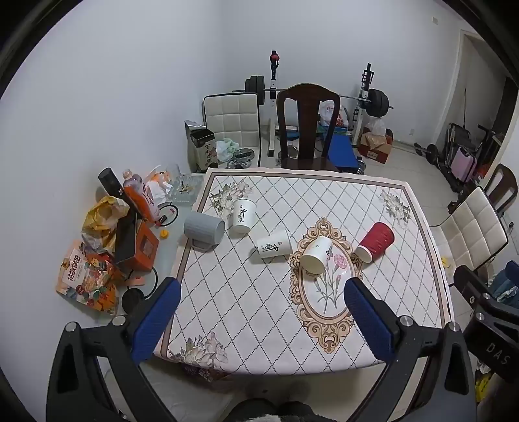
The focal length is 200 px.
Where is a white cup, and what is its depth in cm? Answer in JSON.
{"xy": [316, 255], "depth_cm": 49.0}
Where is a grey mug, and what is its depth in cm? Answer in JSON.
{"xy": [204, 229], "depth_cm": 55.1}
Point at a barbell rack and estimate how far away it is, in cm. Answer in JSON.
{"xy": [365, 81], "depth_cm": 152.1}
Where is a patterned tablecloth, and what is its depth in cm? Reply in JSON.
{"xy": [324, 201], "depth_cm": 69.2}
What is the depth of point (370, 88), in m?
1.714
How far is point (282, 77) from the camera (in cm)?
182.4
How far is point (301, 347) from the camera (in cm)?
41.3
